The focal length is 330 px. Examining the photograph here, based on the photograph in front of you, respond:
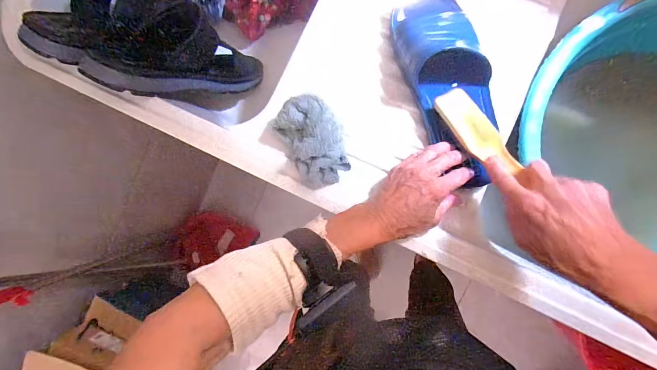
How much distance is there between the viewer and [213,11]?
57.9cm

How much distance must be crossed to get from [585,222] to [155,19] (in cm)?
58.3

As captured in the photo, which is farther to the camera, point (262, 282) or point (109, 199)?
point (109, 199)

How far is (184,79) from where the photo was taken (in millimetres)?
490

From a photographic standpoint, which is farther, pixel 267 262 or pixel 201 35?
pixel 201 35

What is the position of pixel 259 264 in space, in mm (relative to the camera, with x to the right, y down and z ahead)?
(-59, 68, 283)

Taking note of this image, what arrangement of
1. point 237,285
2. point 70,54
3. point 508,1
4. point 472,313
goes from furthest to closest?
point 472,313, point 508,1, point 70,54, point 237,285

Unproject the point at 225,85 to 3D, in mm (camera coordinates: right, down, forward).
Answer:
(-168, -162, 538)

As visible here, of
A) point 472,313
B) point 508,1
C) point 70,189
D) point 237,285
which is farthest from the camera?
point 472,313

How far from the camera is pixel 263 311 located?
274 millimetres

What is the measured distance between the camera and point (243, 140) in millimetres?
430

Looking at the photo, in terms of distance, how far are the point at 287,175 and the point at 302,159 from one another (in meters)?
0.037

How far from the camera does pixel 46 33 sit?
41.3 centimetres

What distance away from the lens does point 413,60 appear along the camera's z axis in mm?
395

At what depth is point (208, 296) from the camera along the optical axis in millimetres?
257

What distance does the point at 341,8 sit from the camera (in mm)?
454

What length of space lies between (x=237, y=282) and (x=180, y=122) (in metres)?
0.261

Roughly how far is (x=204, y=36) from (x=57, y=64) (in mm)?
196

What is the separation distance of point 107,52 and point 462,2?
488mm

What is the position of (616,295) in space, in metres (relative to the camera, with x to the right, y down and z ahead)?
(0.210, 0.081, 0.240)

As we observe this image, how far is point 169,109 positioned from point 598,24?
0.556 meters

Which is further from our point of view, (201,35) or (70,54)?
(201,35)

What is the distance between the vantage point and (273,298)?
0.279 meters
